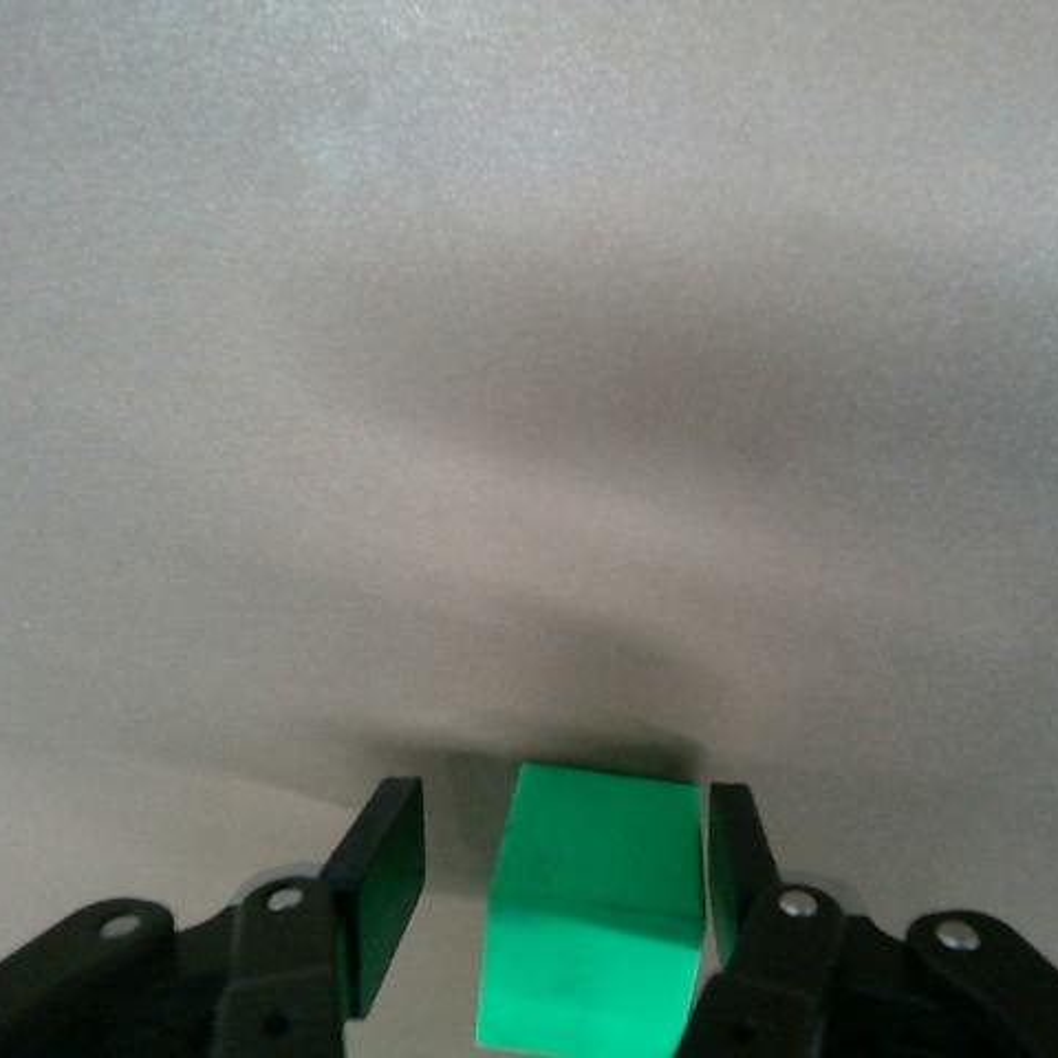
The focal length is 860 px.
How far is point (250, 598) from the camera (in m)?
0.150
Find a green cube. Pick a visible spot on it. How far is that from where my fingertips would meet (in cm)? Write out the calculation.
Where the fingertips would meet: at (563, 861), depth ≈ 16.4 cm
Green cube: at (591, 902), depth ≈ 12.9 cm
Forward = object depth - fingertip depth = 12.9 - 16.4 = -3.5 cm
Right of the fingertips ≈ 0.7 cm
Down from the fingertips ≈ -0.7 cm
Distance = √(forward² + right² + down²) = √((-3.5)² + 0.7² + (-0.7)²) = 3.6 cm
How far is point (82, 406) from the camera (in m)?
0.139
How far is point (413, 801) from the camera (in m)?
0.153
